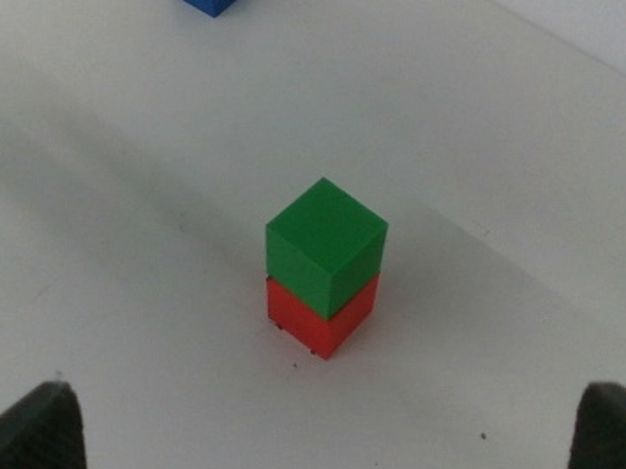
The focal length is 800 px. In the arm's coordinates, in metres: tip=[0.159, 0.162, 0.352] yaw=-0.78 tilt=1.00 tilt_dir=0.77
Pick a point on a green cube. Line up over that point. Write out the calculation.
Green cube: pixel (325, 233)
Spot straight below the gripper: below the picture
Gap right in the picture: about 0.022 m
Gap up in the picture: about 0.213 m
Picture right, in the arm's axes = (cos(yaw), sin(yaw)) = (cos(-0.78), sin(-0.78)) = (0.711, -0.703)
Picture up, in the arm's axes = (-sin(yaw), cos(yaw)) = (0.703, 0.711)
Move = gap right * picture right + gap up * picture up = 0.022 * (0.711, -0.703) + 0.213 * (0.703, 0.711) = (0.165, 0.136) m
Target = tip + move = (0.159, 0.162) + (0.165, 0.136) = (0.324, 0.298) m
Distance to move = sqrt(0.165^2 + 0.136^2) = 0.214 m
Already lined up (within 0.02 m)? 0.214 >= 0.02, so no
